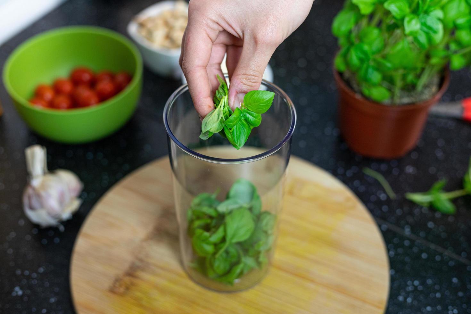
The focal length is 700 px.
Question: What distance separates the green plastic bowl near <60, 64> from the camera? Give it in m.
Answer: 0.839 m.

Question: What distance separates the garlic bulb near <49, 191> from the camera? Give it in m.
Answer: 0.683 m.

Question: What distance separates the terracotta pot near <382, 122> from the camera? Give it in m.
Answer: 0.723 m.

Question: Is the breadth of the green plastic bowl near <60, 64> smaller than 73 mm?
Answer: Nope.

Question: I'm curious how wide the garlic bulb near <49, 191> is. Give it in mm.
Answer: 59 mm.

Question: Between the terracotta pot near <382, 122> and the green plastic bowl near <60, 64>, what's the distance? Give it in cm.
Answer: 38.7 cm.

